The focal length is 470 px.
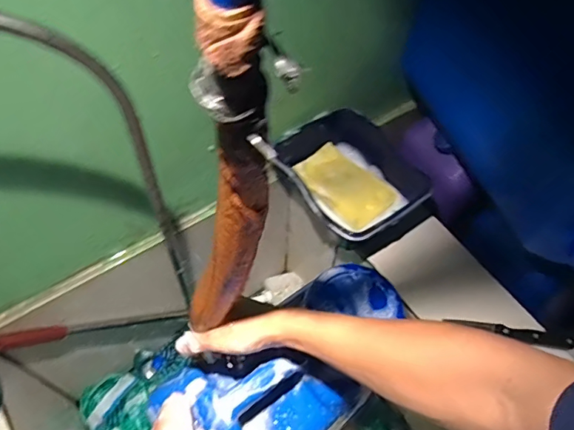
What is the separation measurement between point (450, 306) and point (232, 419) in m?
0.367

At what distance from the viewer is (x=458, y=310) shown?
682mm

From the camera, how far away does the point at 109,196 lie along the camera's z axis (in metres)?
0.600

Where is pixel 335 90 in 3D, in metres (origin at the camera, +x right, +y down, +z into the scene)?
(0.084, -0.210, 0.817)

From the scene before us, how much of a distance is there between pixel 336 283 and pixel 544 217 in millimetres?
275

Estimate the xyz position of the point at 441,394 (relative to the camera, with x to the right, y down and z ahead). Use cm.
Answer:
(12.4, 14.2, 36.6)

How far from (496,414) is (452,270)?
14.83 inches

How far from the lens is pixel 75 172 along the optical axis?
0.532 meters

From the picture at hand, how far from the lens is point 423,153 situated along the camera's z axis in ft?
2.494

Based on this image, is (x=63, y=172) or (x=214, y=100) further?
(x=63, y=172)

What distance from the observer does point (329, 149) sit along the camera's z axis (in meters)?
0.742

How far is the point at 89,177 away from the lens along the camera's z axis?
547 millimetres

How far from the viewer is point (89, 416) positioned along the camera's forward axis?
831 mm

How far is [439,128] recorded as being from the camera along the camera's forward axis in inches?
29.14

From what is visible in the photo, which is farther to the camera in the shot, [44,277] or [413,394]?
[44,277]

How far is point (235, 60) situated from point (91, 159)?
0.360m

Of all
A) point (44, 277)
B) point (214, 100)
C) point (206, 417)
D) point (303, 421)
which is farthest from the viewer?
point (44, 277)

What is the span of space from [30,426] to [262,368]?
19.51 inches

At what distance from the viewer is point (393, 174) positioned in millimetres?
705

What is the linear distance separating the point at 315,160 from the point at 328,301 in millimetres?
255

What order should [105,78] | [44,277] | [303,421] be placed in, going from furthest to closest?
[44,277], [303,421], [105,78]

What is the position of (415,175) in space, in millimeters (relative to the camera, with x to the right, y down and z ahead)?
(185, -55, 676)

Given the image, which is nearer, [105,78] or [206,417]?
[105,78]
